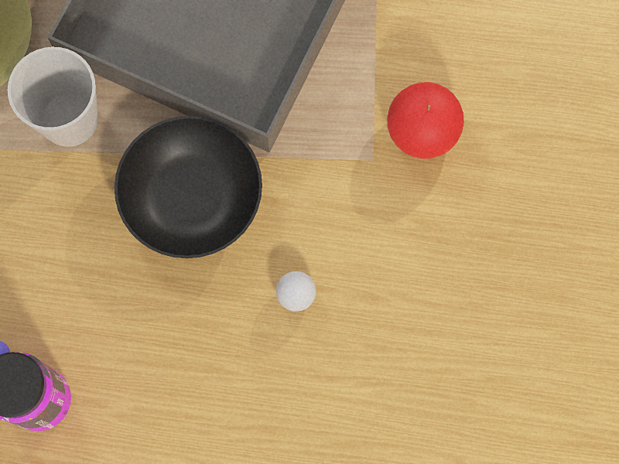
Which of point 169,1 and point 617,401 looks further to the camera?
point 169,1

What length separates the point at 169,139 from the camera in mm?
1354

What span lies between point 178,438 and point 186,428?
0.012 meters

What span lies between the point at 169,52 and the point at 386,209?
0.281 m

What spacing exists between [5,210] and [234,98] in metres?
0.261

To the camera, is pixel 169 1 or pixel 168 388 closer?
pixel 168 388

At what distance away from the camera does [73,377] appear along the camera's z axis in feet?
4.335

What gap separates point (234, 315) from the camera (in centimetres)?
133.5

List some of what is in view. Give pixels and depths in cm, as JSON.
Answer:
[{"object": "jar", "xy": [32, 392], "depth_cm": 118.7}, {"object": "cup", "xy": [55, 95], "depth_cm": 137.9}]

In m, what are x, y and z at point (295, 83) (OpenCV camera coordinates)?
(-0.014, -0.149, 1.336)

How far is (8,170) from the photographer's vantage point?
53.93 inches

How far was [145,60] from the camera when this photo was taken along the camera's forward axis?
1393mm

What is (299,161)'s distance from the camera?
1372 millimetres

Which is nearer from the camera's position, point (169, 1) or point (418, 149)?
point (418, 149)

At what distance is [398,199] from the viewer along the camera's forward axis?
1362 millimetres

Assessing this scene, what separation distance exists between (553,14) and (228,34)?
0.344 metres

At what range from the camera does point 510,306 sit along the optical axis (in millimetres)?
1337

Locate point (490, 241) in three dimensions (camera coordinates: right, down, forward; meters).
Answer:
(0.184, 0.010, 1.353)
